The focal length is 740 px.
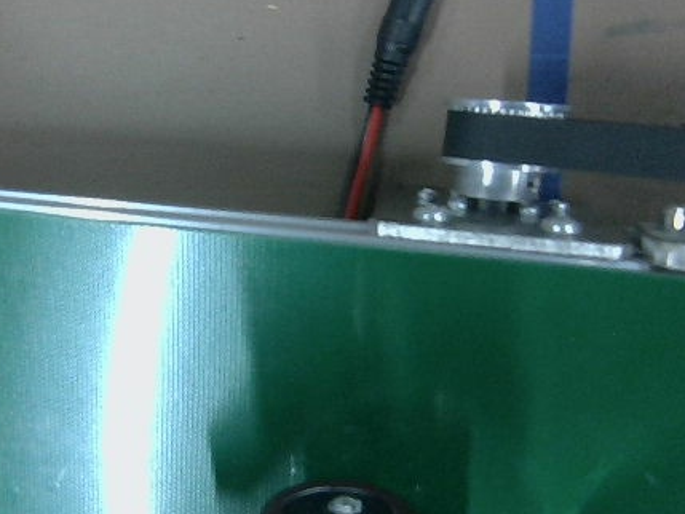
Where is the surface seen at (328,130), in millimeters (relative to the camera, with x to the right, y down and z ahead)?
(-4, -36, 210)

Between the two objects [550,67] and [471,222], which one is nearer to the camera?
[471,222]

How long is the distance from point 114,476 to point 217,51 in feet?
0.392

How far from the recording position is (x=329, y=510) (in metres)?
0.138

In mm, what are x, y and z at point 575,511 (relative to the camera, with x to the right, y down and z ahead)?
(46, 50, 147)

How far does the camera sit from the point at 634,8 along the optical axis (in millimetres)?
194

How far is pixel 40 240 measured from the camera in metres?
0.153

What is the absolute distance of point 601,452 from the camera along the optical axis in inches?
5.65

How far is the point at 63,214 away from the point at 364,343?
0.068m

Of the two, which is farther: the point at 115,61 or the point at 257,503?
the point at 115,61

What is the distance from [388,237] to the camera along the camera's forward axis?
0.472ft

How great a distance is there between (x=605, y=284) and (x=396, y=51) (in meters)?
0.089

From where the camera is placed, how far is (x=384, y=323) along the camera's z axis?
0.476 feet

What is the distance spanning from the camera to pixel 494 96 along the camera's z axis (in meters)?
0.202

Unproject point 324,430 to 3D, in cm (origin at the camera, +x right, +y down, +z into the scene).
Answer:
(-0.4, 3.6, 15.1)

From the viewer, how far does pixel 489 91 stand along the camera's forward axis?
20.2 centimetres

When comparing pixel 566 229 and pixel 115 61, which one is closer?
pixel 566 229

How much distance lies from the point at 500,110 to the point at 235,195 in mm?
87

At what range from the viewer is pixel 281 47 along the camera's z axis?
0.681 ft

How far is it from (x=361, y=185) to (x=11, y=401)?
10.6cm

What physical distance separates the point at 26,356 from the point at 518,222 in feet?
0.363
